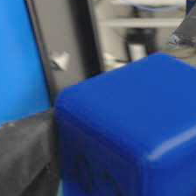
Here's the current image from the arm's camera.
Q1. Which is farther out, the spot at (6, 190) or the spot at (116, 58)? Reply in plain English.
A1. The spot at (116, 58) is further away.

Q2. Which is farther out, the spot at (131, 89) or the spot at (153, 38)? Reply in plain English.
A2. The spot at (153, 38) is further away.

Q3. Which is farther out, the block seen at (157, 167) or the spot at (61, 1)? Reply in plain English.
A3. The spot at (61, 1) is further away.

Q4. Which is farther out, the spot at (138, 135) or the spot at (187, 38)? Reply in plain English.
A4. The spot at (187, 38) is further away.

